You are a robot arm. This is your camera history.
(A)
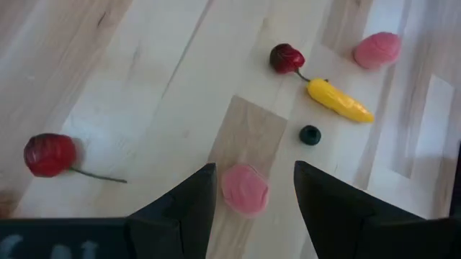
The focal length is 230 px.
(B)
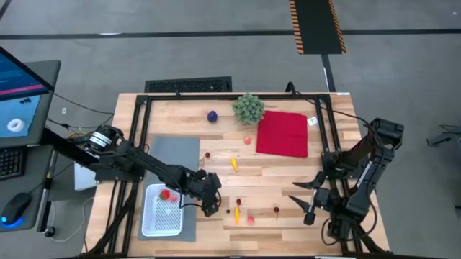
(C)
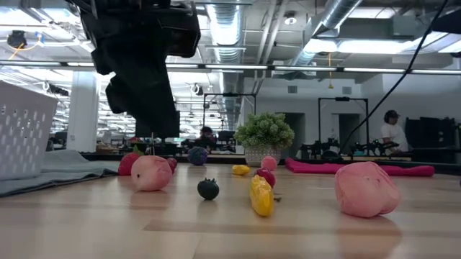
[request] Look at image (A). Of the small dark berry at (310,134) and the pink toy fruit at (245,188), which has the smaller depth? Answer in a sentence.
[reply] In the comparison between the small dark berry at (310,134) and the pink toy fruit at (245,188), the closer to the camera is the pink toy fruit.
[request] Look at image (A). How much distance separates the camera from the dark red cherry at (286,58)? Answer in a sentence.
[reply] From where the picture was taken, the dark red cherry at (286,58) is about 6.6 in away.
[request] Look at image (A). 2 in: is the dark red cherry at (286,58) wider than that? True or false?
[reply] false
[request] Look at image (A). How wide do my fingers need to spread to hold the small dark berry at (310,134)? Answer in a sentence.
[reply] The width across the small dark berry at (310,134) works out to 0.6 in.
